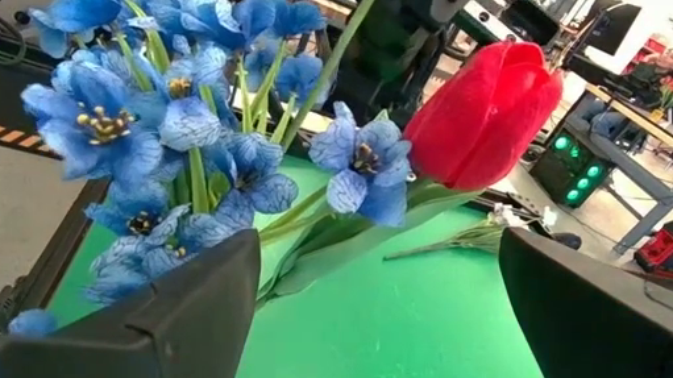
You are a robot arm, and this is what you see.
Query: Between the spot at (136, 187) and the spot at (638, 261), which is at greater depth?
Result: the spot at (638, 261)
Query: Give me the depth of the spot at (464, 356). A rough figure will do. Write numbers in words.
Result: forty-nine centimetres
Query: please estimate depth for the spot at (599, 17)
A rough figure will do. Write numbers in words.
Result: three hundred fifty centimetres
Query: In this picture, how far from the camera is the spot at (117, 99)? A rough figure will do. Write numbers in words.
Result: eleven centimetres
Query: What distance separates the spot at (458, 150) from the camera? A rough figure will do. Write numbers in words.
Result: twelve centimetres
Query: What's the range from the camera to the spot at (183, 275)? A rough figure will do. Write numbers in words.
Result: eight centimetres
